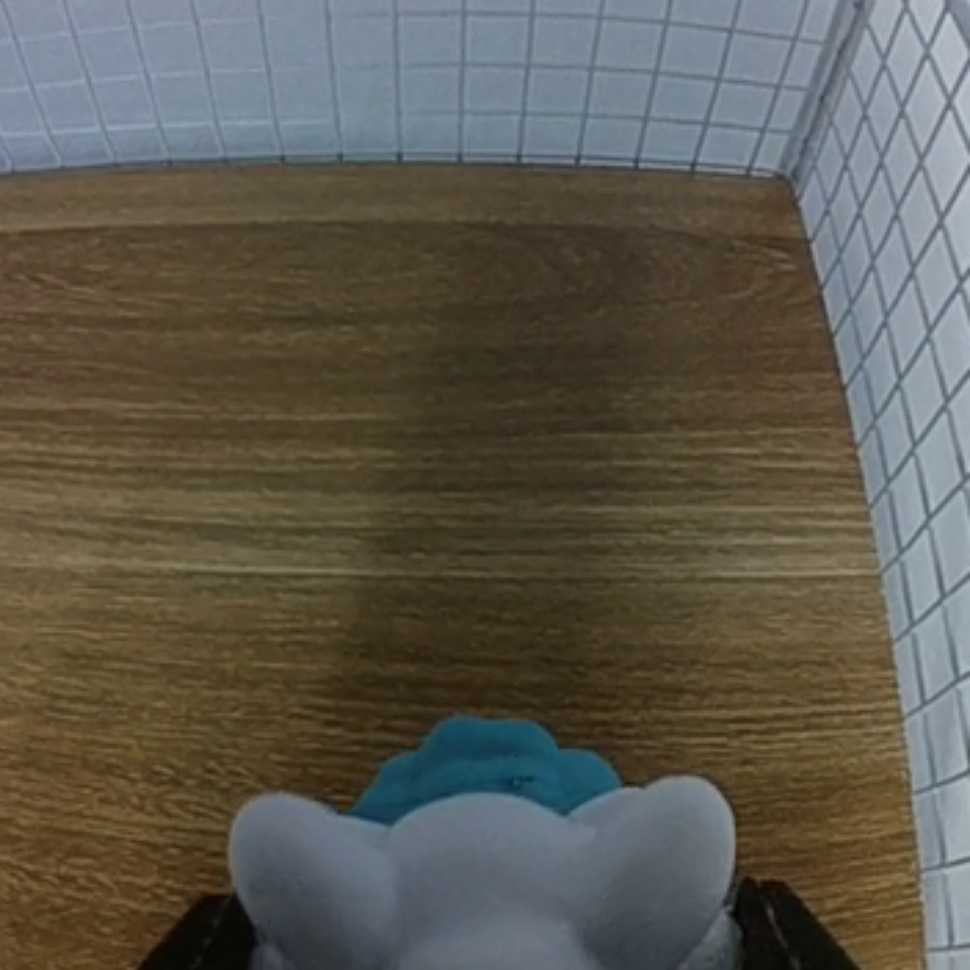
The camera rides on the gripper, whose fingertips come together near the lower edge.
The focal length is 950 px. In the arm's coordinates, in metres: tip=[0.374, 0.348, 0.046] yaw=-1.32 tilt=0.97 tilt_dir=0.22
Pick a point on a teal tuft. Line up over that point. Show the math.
Teal tuft: at (482, 764)
Where the gripper would land: (488, 942)
Gap right in the picture ≈ 0.000 m
Gap up in the picture ≈ 0.020 m
Picture right, in the arm's axes = (cos(yaw), sin(yaw)) = (cos(-1.32), sin(-1.32)) = (0.248, -0.969)
Picture up, in the arm's axes = (-sin(yaw), cos(yaw)) = (0.969, 0.248)
Move = gap right · picture right + gap up · picture up = 0.000 · (0.248, -0.969) + 0.020 · (0.969, 0.248) = (0.019, 0.005) m
New position = tip + move = (0.374, 0.348) + (0.019, 0.005) = (0.393, 0.353) m
Distance to move = √(0.019² + 0.005²) = 0.01965 m
Already lined up (within 0.02 m)? 0.01965 < 0.02, so yes
